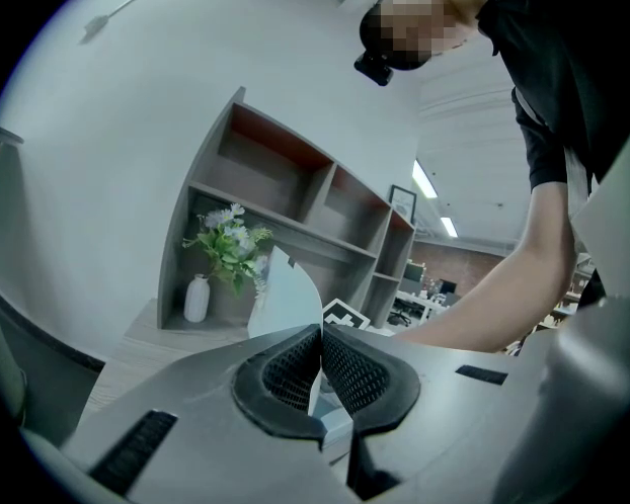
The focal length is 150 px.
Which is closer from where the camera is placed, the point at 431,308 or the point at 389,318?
the point at 431,308

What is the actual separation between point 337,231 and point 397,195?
0.43m

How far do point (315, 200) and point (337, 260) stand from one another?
29.5cm

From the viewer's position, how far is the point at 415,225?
713 mm

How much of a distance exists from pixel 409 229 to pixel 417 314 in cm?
382.9

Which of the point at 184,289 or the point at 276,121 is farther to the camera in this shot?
the point at 184,289

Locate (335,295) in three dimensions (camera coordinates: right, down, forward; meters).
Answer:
(0.093, 0.194, 0.667)

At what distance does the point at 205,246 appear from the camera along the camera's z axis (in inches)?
11.01

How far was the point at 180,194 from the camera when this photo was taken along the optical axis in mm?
234

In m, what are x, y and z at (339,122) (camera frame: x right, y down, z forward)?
(0.101, -0.533, 0.512)

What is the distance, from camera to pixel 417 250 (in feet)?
16.77

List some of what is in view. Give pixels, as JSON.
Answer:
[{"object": "thin white cover", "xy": [283, 295]}]

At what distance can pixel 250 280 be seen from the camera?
0.47 metres

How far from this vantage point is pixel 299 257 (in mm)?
543

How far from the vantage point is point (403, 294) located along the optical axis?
98.47 inches

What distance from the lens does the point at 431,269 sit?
179.49 inches

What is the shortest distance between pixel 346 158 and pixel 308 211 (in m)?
0.33

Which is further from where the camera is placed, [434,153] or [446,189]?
[446,189]
